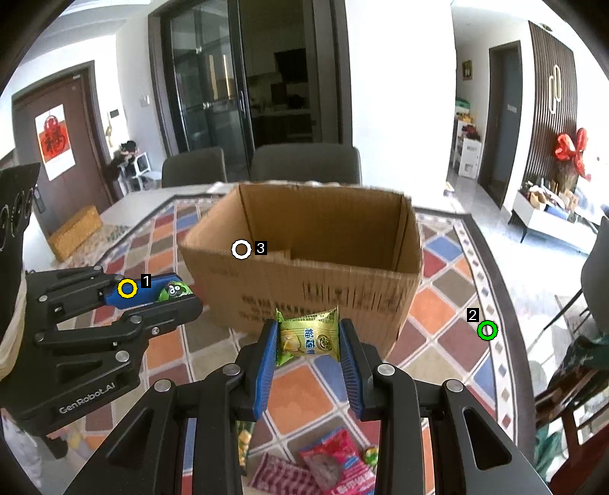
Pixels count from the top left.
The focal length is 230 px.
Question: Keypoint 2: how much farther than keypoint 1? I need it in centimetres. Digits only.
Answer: 14.2

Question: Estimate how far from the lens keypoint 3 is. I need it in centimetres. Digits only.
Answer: 34.2

